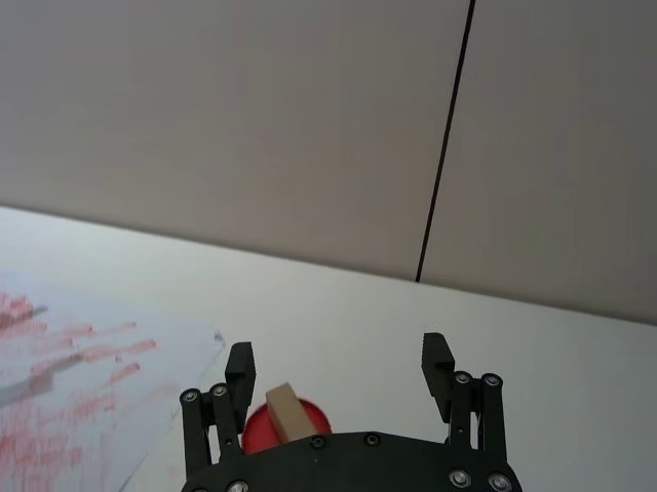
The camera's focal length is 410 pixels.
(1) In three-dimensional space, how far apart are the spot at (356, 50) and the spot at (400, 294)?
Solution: Around 0.262 m
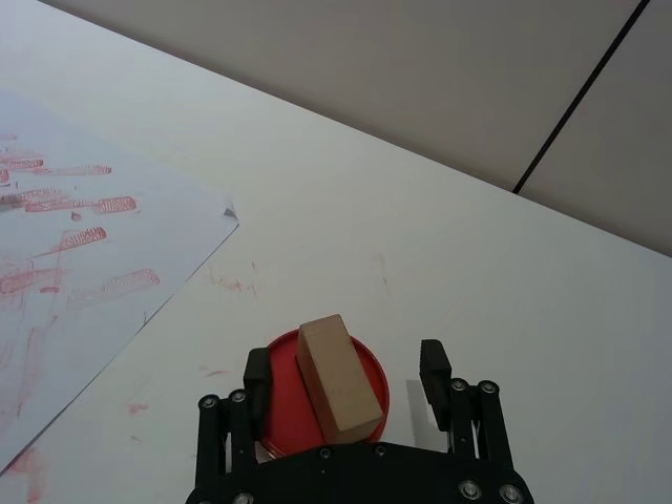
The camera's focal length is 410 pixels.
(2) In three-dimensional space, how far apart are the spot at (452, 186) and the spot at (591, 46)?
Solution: Around 0.130 m
